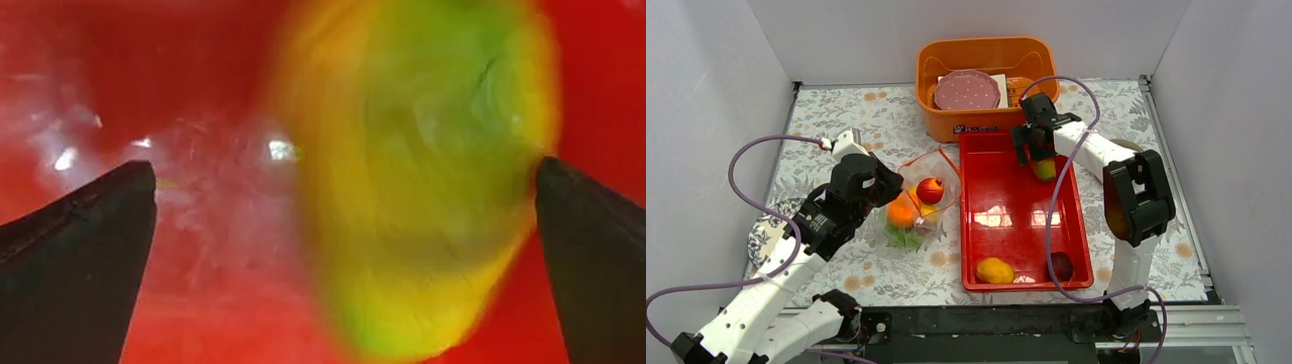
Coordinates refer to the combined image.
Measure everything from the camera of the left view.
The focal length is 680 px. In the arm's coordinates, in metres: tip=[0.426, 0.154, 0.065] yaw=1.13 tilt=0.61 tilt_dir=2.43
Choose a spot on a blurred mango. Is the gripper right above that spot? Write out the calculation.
Blurred mango: pixel (411, 153)
Spot straight below the gripper: (344, 178)
Gap right in the image ≈ 0.011 m
Gap up in the image ≈ 0.010 m
Image right, in the arm's axes = (cos(yaw), sin(yaw)) = (cos(1.13), sin(1.13)) = (0.427, 0.904)
Image up, in the arm's axes = (-sin(yaw), cos(yaw)) = (-0.904, 0.427)
Move = gap right × image right + gap up × image up = 0.011 × (0.427, 0.904) + 0.010 × (-0.904, 0.427) = (-0.004, 0.014) m
New position = tip + move = (0.426, 0.154) + (-0.004, 0.014) = (0.422, 0.168) m
Length of the move = √((-0.004)² + 0.014²) = 0.015 m
Lined up (within 0.02 m)? 0.015 < 0.02, so yes
